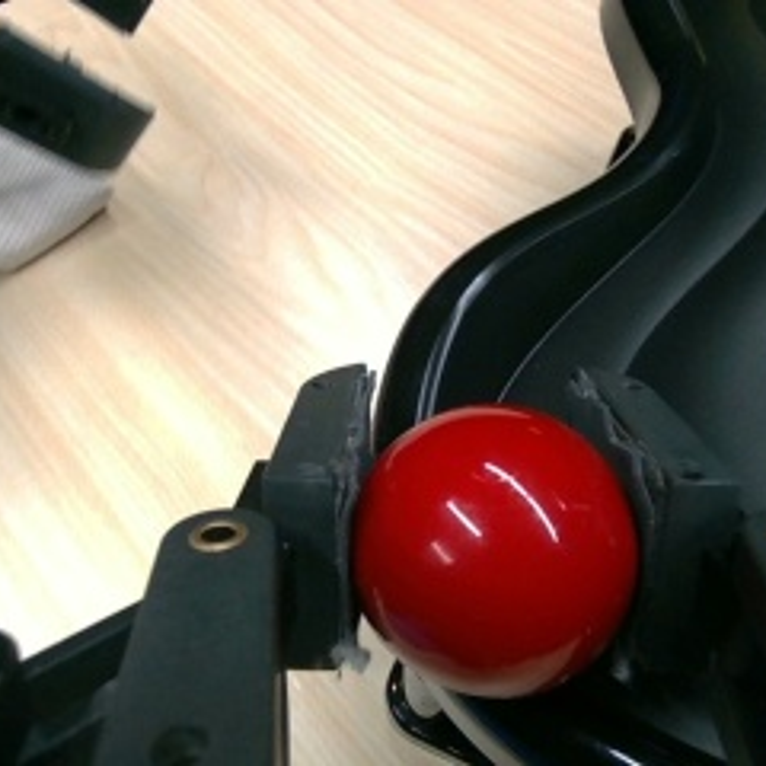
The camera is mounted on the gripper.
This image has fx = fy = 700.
Does the glossy red ball measure less than 7 centimeters from side to side?
1) Yes
2) No

1

How far does the glossy red ball lie from the point of view of this shot?
1) 7.4 centimeters
2) 4.2 centimeters

1

